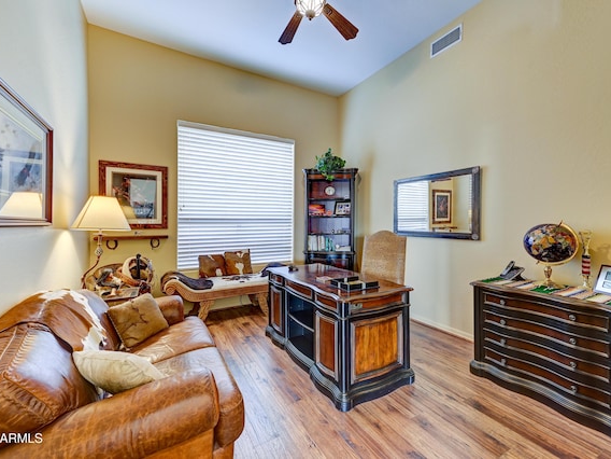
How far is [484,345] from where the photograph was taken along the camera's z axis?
239cm

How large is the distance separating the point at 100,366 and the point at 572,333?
107 inches

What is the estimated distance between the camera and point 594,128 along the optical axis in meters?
2.22

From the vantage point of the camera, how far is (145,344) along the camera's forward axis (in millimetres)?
2078

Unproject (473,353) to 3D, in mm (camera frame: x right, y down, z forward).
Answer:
(1606, 1183, 2706)

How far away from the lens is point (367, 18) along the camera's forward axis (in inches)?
126

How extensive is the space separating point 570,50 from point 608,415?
8.95 feet

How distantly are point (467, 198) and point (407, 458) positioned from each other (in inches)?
99.4

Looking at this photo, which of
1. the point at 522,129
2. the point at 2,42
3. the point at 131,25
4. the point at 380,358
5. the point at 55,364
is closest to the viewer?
the point at 55,364

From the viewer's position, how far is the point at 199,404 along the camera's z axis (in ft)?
3.69

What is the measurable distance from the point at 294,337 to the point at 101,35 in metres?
4.19

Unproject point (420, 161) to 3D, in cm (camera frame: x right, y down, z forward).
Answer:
(148, -88, 367)

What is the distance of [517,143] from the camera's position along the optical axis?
2705 mm

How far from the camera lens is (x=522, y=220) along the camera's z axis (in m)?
2.68

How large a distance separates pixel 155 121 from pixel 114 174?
2.84ft

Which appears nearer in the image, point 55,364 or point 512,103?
point 55,364

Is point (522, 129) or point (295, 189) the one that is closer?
point (522, 129)

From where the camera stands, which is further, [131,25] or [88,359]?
[131,25]

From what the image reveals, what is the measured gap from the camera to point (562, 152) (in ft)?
7.90

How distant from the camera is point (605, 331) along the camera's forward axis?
1742 millimetres

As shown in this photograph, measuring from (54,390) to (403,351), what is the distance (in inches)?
84.0

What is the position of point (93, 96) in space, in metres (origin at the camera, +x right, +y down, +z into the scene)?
(-2.52, -1.58, 3.46)

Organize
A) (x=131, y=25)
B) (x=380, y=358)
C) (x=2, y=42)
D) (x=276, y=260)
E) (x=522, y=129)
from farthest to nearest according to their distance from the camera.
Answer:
(x=276, y=260), (x=131, y=25), (x=522, y=129), (x=380, y=358), (x=2, y=42)
